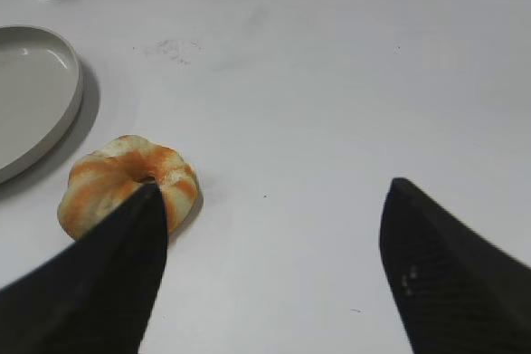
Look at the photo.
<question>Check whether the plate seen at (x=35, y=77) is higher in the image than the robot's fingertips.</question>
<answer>Yes.</answer>
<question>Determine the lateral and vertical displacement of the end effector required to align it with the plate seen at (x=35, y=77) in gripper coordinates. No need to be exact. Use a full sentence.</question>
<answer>To center the plate seen at (x=35, y=77) on the tool axis, the gripper moves 25 cm left and 8 cm down.</answer>
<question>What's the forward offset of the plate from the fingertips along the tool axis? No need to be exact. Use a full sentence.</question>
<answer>Only counting the approach direction, the plate is forward of the fingertip plane by 36 cm.</answer>
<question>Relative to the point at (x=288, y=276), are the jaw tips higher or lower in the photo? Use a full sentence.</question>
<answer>In the photo, the jaw tips appear higher than the point at (x=288, y=276).</answer>
